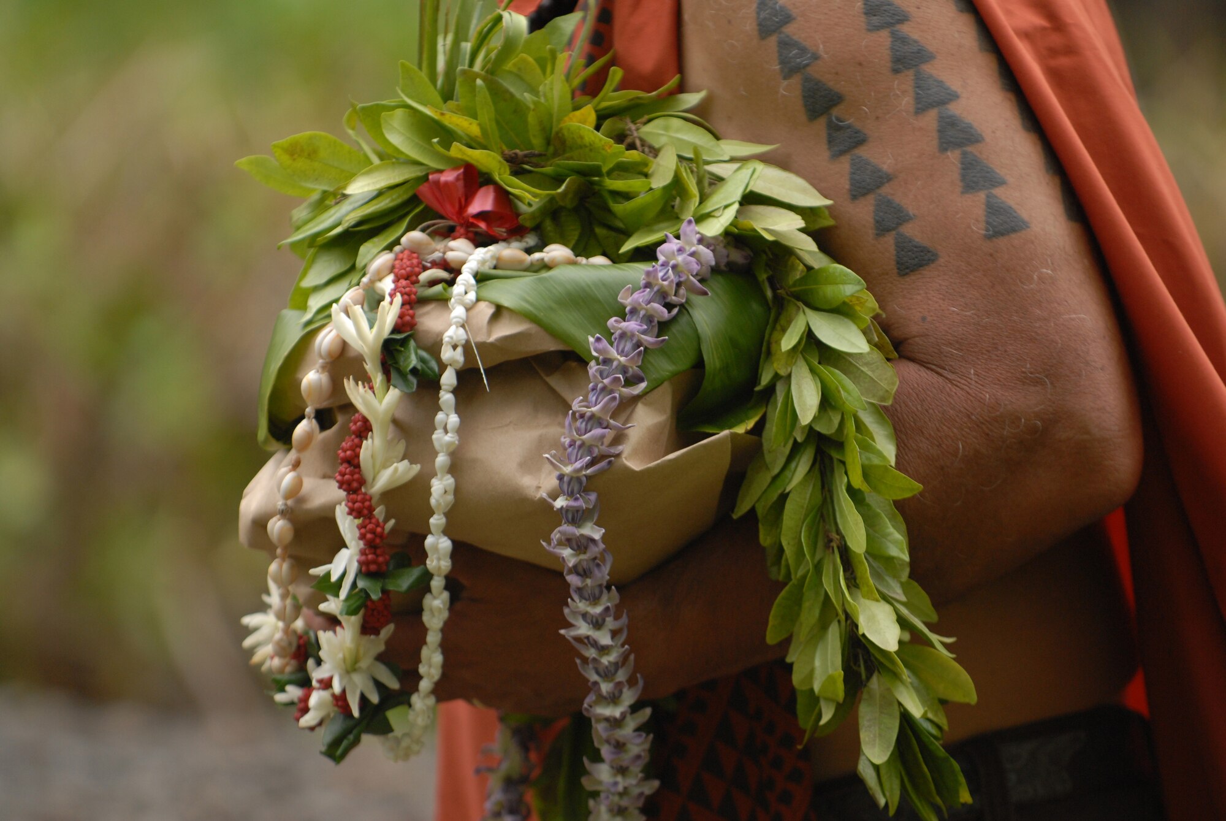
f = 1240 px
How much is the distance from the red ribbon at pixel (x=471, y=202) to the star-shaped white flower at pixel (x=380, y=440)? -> approximately 158 millimeters
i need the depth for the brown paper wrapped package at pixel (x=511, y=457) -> approximately 702 millimeters
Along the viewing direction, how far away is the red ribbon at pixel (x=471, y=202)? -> approximately 751 millimeters
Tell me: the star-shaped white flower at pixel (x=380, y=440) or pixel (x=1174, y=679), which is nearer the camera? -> the star-shaped white flower at pixel (x=380, y=440)
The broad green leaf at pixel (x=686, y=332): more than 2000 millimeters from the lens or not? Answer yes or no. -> no
